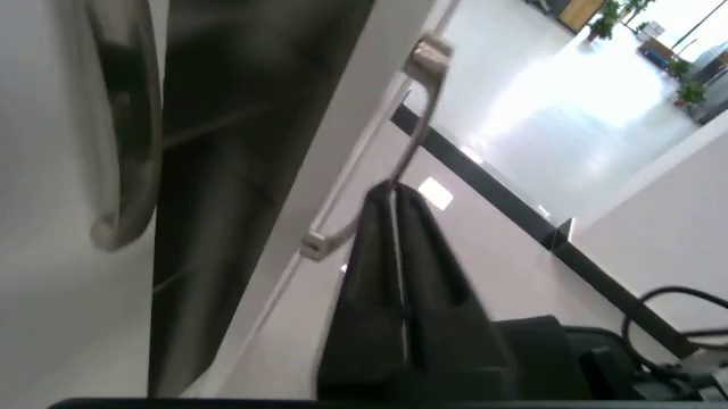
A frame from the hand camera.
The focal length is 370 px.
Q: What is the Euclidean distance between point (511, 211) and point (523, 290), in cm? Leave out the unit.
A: 39.0
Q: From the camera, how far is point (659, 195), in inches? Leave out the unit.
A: 46.6
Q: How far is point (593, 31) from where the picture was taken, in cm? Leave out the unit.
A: 448.9
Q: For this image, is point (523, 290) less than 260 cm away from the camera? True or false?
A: True
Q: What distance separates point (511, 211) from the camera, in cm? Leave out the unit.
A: 156.8
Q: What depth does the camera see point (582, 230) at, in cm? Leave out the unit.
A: 135.8
